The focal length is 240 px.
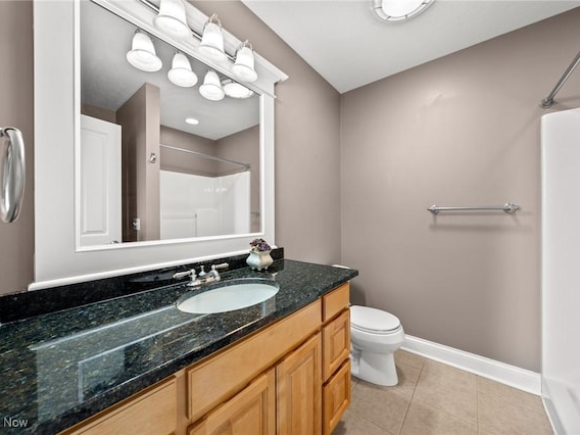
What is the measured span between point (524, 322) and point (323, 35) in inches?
93.7

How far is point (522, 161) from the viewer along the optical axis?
151 centimetres

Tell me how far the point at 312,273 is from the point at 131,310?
2.57 feet

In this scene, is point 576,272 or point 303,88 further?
point 303,88

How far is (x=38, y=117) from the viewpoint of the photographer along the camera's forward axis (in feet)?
2.58

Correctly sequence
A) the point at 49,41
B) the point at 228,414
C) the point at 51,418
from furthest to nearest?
the point at 49,41 → the point at 228,414 → the point at 51,418

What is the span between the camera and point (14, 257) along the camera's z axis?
78 cm

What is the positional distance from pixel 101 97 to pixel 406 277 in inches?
87.4

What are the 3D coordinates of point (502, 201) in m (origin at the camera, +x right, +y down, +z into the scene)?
(1.48, -0.11, 1.57)

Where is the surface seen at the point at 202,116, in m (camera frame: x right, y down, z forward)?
(-0.47, -0.54, 1.28)

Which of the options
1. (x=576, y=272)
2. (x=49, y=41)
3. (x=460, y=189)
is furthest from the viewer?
(x=460, y=189)

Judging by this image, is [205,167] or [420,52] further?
[420,52]

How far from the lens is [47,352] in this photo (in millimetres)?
559

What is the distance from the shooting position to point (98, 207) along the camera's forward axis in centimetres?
92

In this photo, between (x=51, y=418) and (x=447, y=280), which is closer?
(x=51, y=418)

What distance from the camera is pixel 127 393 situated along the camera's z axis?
0.46 m

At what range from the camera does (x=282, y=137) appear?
1707 millimetres

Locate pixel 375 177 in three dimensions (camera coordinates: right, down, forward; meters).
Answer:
(0.78, -0.37, 2.12)

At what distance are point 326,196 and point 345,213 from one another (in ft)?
1.04

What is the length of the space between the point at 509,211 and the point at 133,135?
224 centimetres

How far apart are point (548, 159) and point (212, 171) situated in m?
1.99

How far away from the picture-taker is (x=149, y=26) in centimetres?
105

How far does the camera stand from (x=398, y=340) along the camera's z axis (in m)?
1.51
